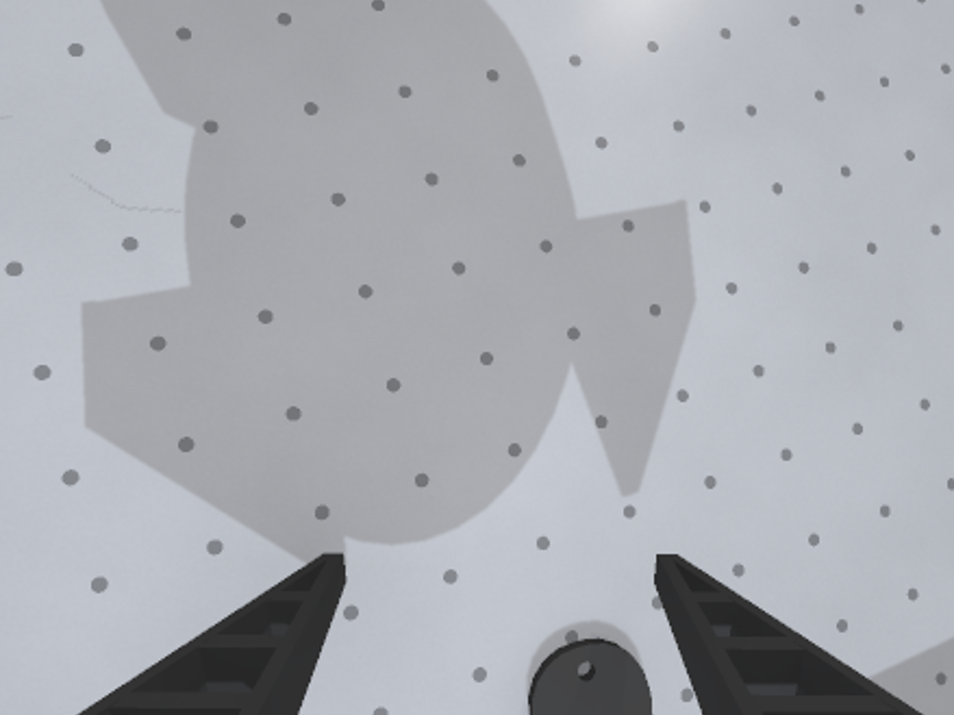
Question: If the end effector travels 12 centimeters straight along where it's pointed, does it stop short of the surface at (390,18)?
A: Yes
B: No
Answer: B

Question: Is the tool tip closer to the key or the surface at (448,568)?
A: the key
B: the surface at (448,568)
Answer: B

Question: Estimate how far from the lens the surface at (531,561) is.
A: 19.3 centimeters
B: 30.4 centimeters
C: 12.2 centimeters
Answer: C

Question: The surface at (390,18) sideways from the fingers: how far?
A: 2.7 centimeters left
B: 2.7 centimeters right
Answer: A

